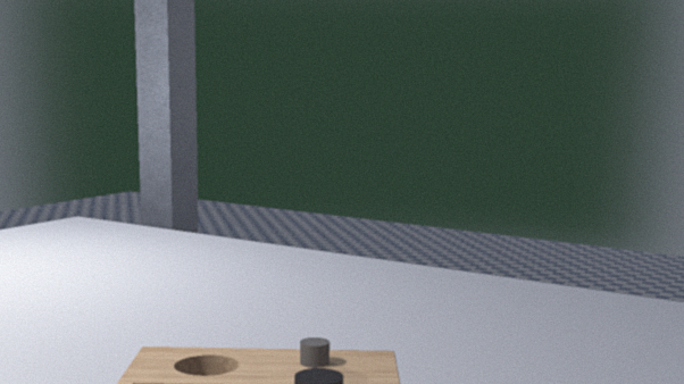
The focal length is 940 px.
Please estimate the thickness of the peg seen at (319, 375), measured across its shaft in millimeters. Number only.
24
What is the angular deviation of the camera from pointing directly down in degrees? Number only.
82
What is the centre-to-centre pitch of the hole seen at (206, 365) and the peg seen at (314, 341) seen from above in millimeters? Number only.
58
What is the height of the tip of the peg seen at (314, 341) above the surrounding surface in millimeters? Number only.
12
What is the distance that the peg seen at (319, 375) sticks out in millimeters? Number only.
12
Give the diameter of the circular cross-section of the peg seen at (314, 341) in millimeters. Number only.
16
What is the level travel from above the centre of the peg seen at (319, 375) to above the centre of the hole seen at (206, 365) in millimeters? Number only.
79
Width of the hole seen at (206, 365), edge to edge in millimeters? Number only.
35
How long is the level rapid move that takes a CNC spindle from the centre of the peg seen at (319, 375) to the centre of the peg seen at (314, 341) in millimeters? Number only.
56
